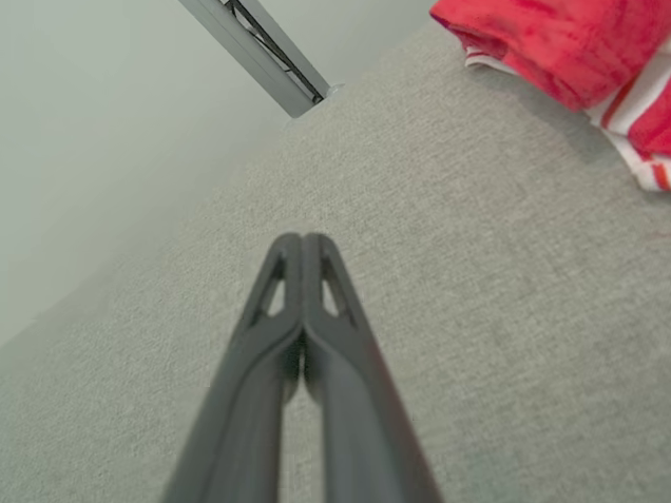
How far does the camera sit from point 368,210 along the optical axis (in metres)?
0.254

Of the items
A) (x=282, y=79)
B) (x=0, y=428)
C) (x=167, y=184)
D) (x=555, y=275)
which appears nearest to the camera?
(x=555, y=275)

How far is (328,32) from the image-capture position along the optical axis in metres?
0.651

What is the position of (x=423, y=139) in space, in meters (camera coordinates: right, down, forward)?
(0.045, -0.058, 0.263)

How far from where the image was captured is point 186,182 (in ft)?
2.521

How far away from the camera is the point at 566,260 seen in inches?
6.81

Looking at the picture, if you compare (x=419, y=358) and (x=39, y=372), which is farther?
(x=39, y=372)

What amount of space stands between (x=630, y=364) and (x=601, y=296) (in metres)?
0.022

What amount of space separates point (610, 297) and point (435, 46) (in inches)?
8.98

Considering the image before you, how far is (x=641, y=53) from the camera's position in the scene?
16.0 cm

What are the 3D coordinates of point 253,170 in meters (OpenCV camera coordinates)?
(-0.063, -0.063, 0.390)

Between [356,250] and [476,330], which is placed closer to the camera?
[476,330]

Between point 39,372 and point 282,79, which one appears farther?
point 282,79

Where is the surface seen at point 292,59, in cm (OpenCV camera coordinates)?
(-5.7, -25.8, 67.3)

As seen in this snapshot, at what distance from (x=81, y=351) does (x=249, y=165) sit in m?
0.192

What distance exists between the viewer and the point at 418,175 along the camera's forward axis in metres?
0.247

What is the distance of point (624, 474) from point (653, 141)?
0.337ft

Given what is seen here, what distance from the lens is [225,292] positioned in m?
0.298

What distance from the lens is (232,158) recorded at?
0.746 meters

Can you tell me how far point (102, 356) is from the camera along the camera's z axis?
354 millimetres

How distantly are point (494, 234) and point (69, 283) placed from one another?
863 millimetres

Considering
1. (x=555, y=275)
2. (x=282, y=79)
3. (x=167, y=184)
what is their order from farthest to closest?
(x=167, y=184)
(x=282, y=79)
(x=555, y=275)

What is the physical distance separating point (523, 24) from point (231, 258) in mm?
205
